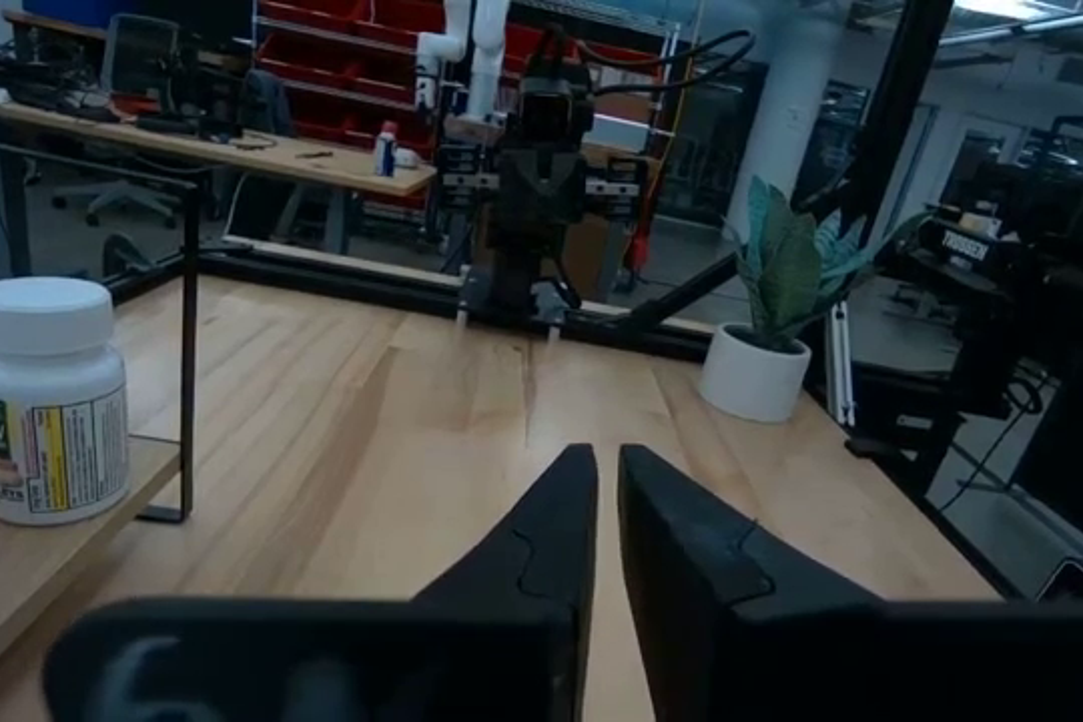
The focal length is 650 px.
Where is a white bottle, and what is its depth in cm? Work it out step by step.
Pixel: (47, 374)
Endpoints: (43, 277), (54, 523)
Size in pixels = √((54 − 43)² + (523 − 277)²) = 246 px
Actual size ≈ 9.9 cm
Distance from the camera = focal length × actual size / size in pixels = 650 × 9.9 / 246 = 26.2 cm
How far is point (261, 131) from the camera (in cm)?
301.2
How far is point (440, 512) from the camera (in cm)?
40.8
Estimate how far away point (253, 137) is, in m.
2.670
